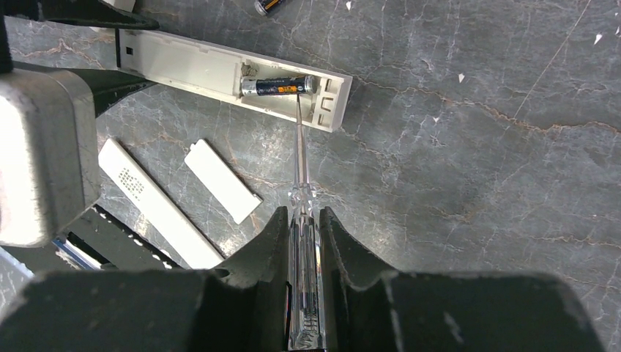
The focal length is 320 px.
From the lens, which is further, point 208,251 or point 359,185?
point 208,251

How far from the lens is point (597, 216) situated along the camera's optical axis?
0.158 m

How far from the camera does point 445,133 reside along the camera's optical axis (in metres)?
0.172

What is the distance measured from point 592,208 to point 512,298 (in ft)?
0.576

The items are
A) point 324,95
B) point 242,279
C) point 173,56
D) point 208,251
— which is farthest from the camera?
point 208,251

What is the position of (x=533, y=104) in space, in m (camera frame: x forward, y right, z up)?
(0.157, 0.112, 0.036)

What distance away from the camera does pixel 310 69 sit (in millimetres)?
171

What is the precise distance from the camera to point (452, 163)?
17.5 cm

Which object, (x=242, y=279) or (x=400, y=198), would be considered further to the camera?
(x=400, y=198)

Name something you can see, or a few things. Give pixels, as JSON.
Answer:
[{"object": "clear-handled screwdriver", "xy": [299, 147]}]

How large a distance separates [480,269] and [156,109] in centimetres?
23.9

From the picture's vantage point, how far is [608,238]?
15.9 centimetres

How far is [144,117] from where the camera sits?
0.773 ft

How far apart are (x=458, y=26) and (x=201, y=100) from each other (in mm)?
162

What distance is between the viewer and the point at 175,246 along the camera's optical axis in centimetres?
24.9

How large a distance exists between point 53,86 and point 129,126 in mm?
187

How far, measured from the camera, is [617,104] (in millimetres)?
146

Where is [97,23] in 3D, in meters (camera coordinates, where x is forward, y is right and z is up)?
(0.157, -0.106, 0.077)
